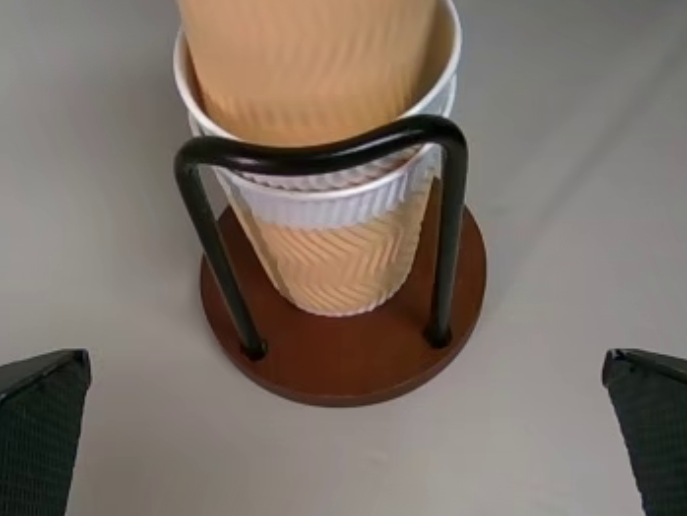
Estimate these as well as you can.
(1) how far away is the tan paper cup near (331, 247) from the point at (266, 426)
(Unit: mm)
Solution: 79 millimetres
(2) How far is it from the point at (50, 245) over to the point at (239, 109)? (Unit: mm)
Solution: 161 millimetres
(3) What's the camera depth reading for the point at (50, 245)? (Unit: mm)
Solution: 307 millimetres
